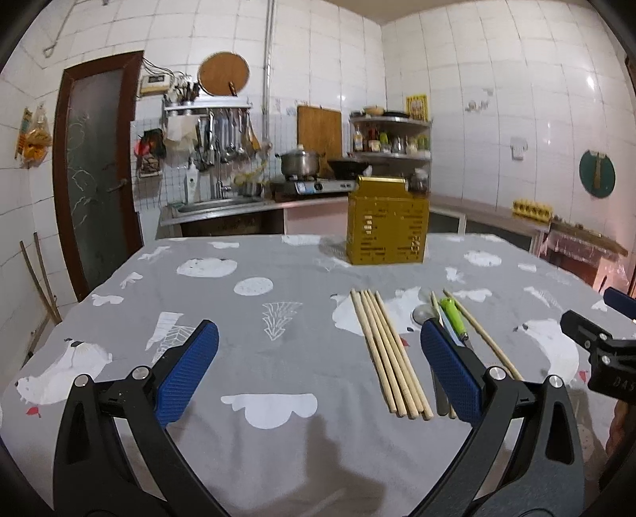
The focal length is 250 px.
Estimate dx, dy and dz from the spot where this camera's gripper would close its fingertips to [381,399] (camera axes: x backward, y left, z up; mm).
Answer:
(-49, -54, -91)

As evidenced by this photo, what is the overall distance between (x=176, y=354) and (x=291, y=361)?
6.73 inches

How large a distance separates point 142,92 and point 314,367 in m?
1.752

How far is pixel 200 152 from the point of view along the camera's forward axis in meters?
1.355

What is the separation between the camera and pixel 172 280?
1.227ft

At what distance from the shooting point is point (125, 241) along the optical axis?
1.251 metres

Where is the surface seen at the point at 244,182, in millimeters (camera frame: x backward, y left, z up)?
(-1557, 496, 474)

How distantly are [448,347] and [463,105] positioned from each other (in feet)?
7.446

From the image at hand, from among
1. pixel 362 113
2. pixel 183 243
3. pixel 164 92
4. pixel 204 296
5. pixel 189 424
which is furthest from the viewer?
pixel 362 113

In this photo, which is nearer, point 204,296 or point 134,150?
point 204,296

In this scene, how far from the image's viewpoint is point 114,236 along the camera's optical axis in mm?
1197

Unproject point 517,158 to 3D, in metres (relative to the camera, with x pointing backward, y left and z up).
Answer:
(-1.297, -1.509, 0.715)

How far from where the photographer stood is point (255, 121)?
1531 millimetres

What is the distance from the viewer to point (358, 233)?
0.451 metres

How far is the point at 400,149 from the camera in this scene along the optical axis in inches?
75.38

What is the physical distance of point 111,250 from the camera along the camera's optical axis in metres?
1.203

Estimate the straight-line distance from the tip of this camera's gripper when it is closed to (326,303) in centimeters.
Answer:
20.9

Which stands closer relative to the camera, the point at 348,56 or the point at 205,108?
the point at 205,108

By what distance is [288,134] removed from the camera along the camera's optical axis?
5.614ft

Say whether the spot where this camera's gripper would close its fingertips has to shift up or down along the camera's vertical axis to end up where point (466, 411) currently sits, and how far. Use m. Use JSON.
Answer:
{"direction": "down", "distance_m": 0.017}

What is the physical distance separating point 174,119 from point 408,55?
7.311 feet

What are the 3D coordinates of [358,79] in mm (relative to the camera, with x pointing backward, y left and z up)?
(-1910, -391, 1671)

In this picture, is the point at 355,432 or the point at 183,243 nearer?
the point at 355,432

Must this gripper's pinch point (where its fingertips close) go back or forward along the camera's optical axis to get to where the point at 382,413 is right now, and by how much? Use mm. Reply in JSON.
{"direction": "forward", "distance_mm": 34}

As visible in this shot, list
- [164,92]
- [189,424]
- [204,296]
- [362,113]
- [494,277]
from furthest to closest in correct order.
[362,113], [164,92], [494,277], [204,296], [189,424]

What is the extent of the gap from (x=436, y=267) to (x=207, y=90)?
1.681 m

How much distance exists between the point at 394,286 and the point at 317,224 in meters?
1.077
